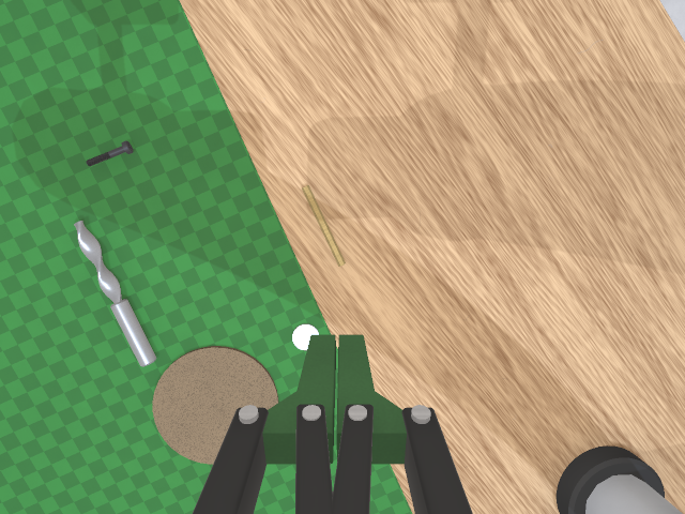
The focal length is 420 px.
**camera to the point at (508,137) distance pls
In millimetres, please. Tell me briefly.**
Approximately 344 mm.

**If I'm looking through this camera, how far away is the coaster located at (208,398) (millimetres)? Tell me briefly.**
The coaster located at (208,398) sits about 345 mm away.

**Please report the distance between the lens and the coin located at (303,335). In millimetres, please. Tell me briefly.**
Depth: 347 mm.

